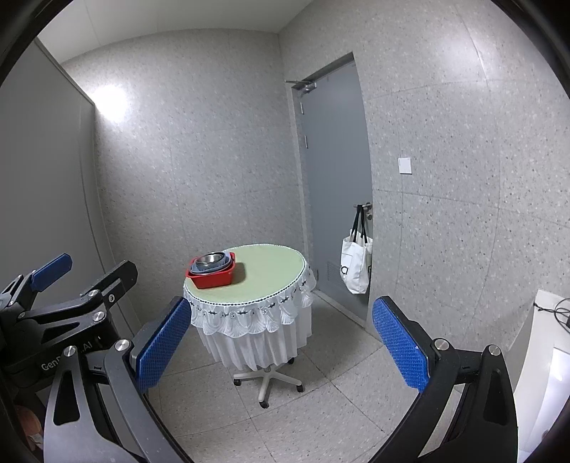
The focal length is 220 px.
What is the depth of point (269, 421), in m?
0.957
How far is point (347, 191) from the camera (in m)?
1.571
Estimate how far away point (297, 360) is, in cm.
143.3
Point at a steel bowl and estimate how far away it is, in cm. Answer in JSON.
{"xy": [214, 259], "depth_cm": 92.1}
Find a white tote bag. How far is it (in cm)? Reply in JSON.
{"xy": [357, 245], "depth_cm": 143.2}
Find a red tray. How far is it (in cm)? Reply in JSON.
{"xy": [218, 279], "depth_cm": 85.1}
